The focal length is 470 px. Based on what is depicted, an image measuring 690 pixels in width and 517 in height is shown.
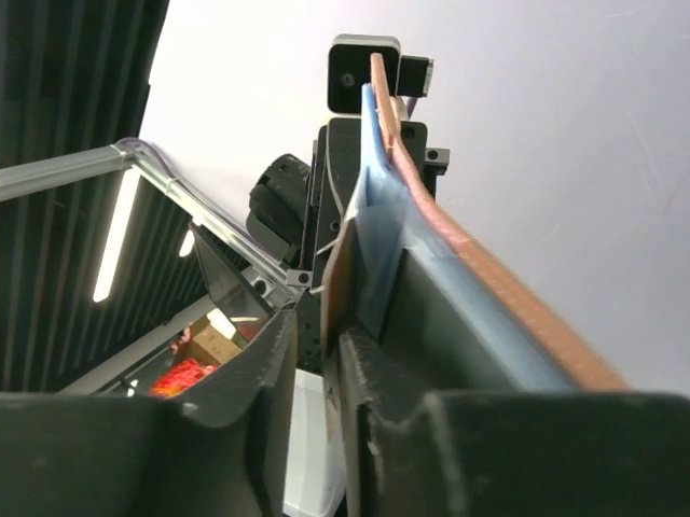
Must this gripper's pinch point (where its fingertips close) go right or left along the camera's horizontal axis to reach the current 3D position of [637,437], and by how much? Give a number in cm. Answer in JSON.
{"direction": "right", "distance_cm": 3.0}

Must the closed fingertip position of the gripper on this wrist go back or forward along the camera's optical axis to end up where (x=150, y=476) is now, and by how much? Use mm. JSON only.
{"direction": "back", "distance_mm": 116}

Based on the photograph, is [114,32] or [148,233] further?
[148,233]

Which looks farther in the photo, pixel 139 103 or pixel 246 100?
pixel 139 103

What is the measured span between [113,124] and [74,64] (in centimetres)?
40.7

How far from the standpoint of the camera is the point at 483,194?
24.19 inches

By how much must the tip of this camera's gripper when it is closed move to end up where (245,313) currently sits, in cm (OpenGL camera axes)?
(-15.0, -6.9, -58.9)

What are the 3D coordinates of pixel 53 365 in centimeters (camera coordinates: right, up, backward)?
(-223.0, -82.0, -342.8)

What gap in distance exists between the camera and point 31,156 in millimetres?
2196

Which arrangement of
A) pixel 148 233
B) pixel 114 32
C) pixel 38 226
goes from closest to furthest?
pixel 114 32
pixel 38 226
pixel 148 233

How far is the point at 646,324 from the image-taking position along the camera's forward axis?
1.947 ft

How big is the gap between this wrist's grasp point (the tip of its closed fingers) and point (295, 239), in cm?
20.5

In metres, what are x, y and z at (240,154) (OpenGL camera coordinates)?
(-0.169, 0.168, -0.748)

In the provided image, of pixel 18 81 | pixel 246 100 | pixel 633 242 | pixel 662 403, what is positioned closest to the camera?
pixel 662 403

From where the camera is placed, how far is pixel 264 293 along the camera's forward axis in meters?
0.782

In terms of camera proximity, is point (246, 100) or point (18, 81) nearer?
point (246, 100)

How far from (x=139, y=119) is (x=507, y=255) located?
8.407 ft

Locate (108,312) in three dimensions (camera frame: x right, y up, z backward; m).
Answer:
(-1.902, -0.437, -3.642)

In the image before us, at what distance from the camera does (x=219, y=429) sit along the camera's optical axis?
0.043 m

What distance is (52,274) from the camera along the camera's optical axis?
9.492ft

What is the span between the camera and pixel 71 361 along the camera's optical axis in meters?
3.605

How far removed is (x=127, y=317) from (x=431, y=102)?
391.9 cm

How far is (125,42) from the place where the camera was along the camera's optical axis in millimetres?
2330

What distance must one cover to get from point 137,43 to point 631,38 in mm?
2531

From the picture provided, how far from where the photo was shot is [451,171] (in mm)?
623

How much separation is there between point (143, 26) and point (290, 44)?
7.211 ft

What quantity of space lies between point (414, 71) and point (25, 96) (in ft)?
7.822
